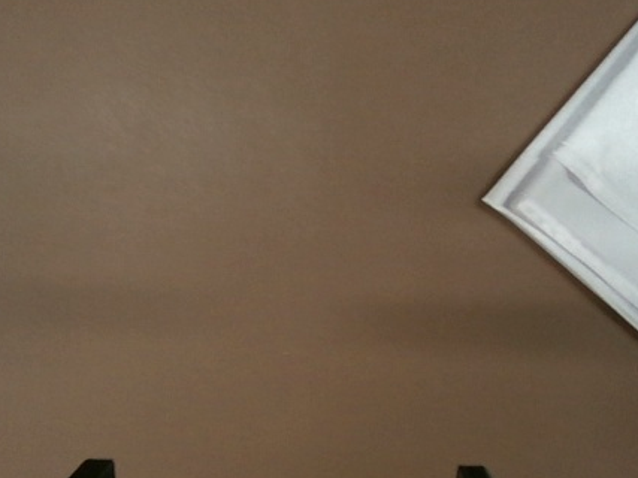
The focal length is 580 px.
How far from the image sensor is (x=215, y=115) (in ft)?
1.298

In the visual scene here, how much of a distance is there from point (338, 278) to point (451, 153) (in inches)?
4.49

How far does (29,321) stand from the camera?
1.375 feet

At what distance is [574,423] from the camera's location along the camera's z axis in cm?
40.5

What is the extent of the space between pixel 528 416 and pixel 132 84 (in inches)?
14.17

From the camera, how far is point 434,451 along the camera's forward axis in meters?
0.413

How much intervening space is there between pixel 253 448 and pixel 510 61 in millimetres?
323

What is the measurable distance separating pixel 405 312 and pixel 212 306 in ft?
0.446

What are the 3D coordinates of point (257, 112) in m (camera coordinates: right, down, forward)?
(-0.041, -0.084, 0.394)

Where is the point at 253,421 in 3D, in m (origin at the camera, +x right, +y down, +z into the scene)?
(-0.048, 0.134, 0.417)

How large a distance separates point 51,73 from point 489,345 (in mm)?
355

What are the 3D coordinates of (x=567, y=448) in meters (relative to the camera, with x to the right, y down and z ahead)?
(0.179, 0.152, 0.407)

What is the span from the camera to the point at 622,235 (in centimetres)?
38.8

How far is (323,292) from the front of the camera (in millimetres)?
404

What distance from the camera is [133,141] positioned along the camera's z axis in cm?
40.1

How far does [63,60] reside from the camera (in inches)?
15.68

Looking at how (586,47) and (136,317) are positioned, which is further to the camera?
(136,317)

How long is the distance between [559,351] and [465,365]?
2.60 inches

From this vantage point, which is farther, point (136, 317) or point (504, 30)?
point (136, 317)

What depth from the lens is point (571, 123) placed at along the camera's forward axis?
0.383m
